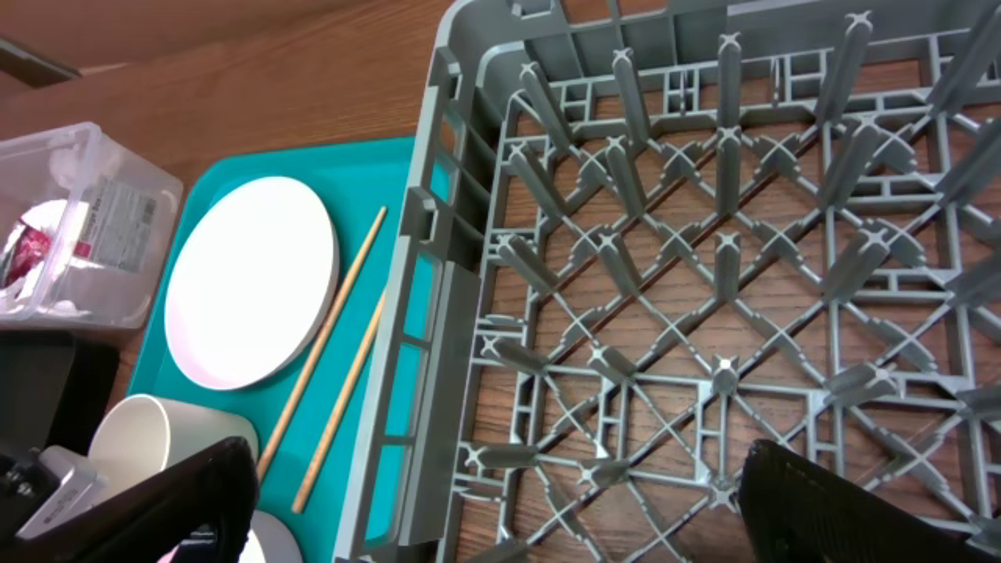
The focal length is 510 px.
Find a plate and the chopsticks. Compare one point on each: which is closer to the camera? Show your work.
Plate: at (251, 282), depth ≈ 45.1 cm
Chopsticks: at (326, 329), depth ≈ 39.8 cm
Compare the depths: 39.8 < 45.1
Closer: chopsticks
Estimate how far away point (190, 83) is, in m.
0.606
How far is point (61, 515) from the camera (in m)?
0.291
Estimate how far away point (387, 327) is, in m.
0.261
